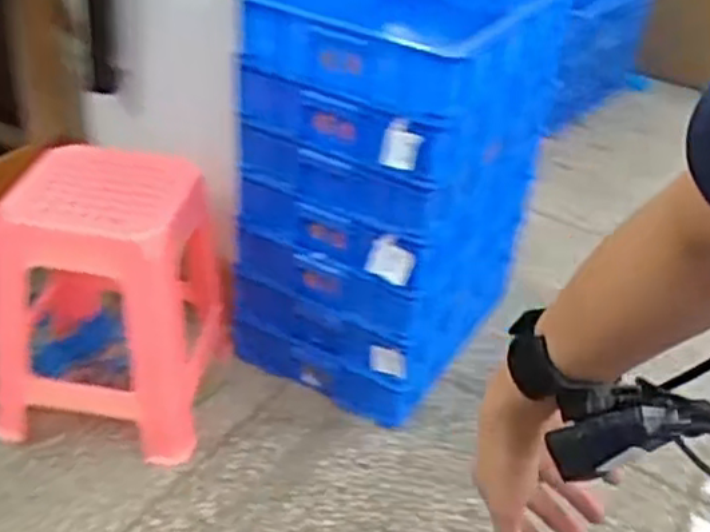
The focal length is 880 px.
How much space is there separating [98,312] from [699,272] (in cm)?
126.0

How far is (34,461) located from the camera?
134.0 centimetres

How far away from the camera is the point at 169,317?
1320 millimetres

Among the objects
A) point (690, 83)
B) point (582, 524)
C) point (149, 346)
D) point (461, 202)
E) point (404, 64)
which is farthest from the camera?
point (690, 83)

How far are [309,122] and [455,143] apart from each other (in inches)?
7.73

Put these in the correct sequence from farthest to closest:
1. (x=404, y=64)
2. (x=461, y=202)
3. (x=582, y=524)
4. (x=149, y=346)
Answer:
(x=149, y=346) > (x=461, y=202) > (x=404, y=64) > (x=582, y=524)

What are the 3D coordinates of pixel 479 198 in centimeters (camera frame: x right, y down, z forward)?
(18.2, -9.9, 128.9)

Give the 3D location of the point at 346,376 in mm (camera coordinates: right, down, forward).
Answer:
(-13, 172, 1368)

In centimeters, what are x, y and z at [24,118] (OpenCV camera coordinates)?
(-67.2, -30.1, 177.8)

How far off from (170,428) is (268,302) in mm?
242

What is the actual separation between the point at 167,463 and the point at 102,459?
103 mm

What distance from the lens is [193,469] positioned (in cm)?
133.7

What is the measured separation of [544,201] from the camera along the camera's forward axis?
1.586 m

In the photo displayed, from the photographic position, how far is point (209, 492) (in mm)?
1319

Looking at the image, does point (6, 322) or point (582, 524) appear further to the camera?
point (6, 322)

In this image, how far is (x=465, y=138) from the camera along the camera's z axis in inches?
44.64

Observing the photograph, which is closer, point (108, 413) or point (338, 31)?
point (338, 31)

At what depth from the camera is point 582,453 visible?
18.63 inches

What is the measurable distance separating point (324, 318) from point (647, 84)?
735mm

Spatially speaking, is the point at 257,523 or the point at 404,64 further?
the point at 257,523

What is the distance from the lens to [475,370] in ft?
4.682

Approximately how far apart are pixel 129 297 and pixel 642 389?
94.3cm

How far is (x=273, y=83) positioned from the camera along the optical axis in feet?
3.798
